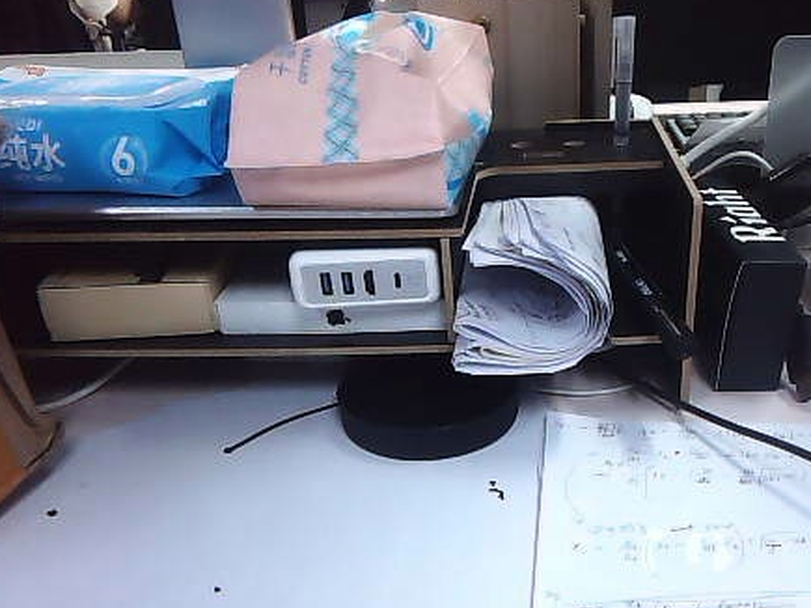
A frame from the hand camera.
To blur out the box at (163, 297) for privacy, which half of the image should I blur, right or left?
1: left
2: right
1
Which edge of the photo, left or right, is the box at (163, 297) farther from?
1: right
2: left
1
